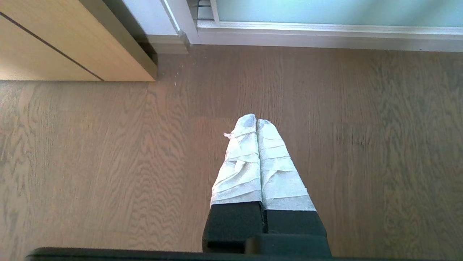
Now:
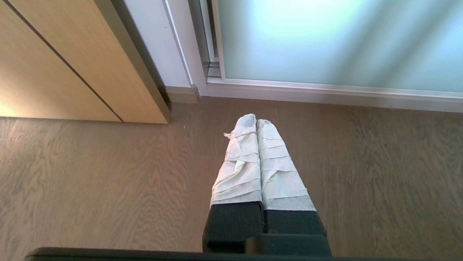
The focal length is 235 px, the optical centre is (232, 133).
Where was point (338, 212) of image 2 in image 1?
[348, 174]
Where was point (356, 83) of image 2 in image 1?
[384, 22]
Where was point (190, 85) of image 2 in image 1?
[177, 31]
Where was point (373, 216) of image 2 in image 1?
[386, 178]
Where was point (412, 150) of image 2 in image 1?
[439, 103]
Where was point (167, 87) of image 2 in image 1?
[149, 36]
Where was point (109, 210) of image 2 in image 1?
[103, 180]
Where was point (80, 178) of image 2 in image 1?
[67, 147]
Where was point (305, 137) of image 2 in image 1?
[315, 91]
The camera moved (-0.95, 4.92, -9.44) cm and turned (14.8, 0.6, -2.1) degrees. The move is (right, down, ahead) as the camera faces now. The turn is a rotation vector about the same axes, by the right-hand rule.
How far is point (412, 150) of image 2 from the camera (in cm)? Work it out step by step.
Same point in image 1: (439, 103)
Lens distortion: small
Corrected for the turn = (439, 103) rotated by (-14.8, -0.6, 2.1) degrees = (435, 172)
Shift in x = 435 - 412 = 23 px
Pixels from centre = 435 - 232 = 203 px
Depth = (focal length · move right - pixels from centre · move ahead) / shift = (235 · (-0.95) - 203 · (-9.44)) / 23 = (-223.25 - (-1916.32)) / 23 = 1693.07 / 23 = 73.6 cm
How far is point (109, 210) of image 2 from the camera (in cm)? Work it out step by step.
Same point in image 1: (103, 180)
Lens distortion: small
Corrected for the turn = (103, 180) rotated by (-14.8, -0.6, 2.1) degrees = (85, 243)
Shift in y = 243 - 210 = 33 px
Pixels from centre = 243 - 133 = 110 px
Depth = (focal length · move down - pixels from centre · move ahead) / shift = (235 · 4.92 - 110 · (-9.44)) / 33 = (1156.2 - (-1038.4)) / 33 = 2194.6 / 33 = 66.5 cm
